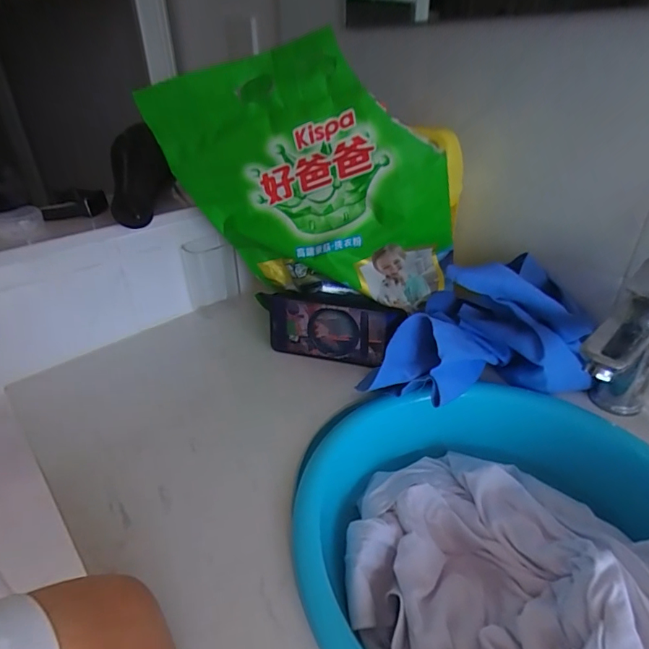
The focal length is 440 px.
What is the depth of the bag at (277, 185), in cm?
48.5
